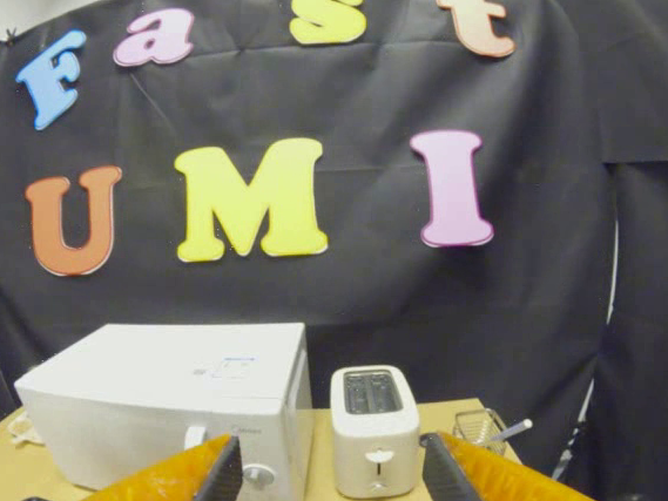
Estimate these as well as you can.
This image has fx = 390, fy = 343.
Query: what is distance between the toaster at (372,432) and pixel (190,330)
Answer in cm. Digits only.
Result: 39.2
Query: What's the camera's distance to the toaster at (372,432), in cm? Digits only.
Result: 43.9
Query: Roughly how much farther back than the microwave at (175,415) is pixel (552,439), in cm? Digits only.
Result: 49.6
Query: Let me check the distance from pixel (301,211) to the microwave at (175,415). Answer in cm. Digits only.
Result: 59.3
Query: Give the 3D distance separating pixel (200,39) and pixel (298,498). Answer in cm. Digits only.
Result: 115.0
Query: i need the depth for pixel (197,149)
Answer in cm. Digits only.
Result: 84.2
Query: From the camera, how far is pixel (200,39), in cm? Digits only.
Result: 80.4
